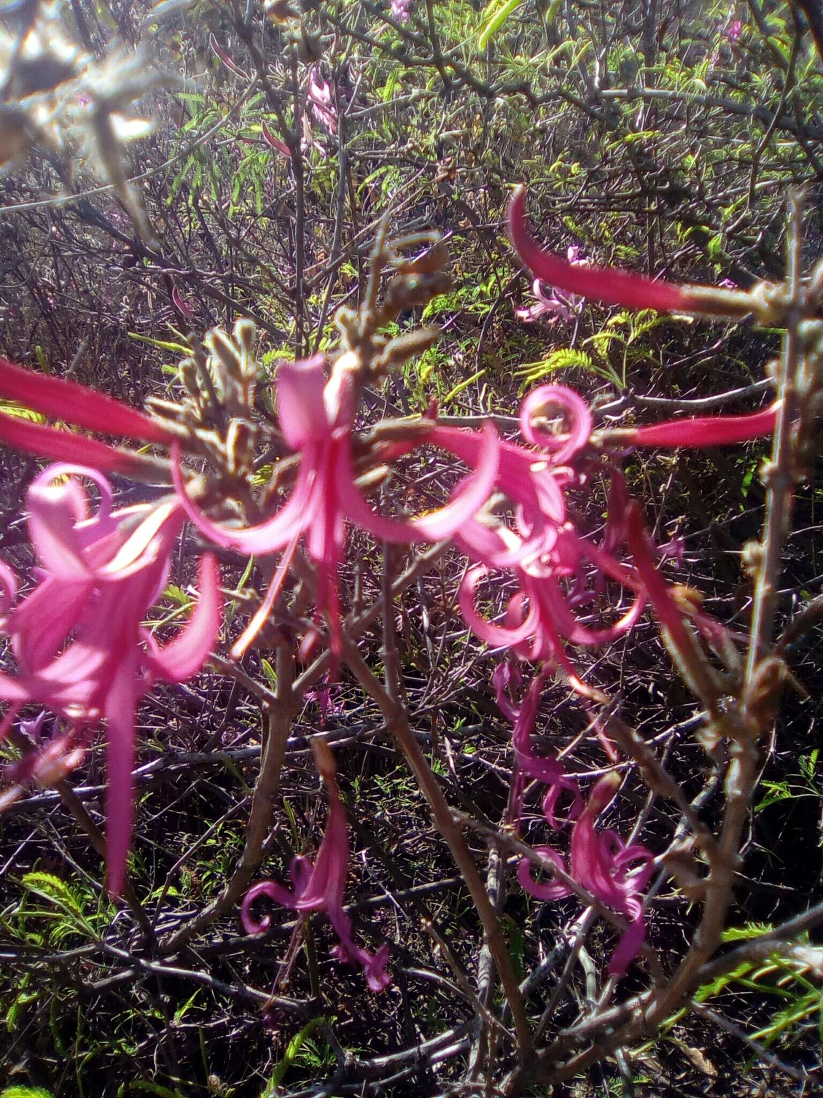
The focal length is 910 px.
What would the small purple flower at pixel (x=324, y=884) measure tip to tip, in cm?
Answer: Approximately 4.6 cm
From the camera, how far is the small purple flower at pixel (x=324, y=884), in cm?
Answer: Approximately 16.4 cm
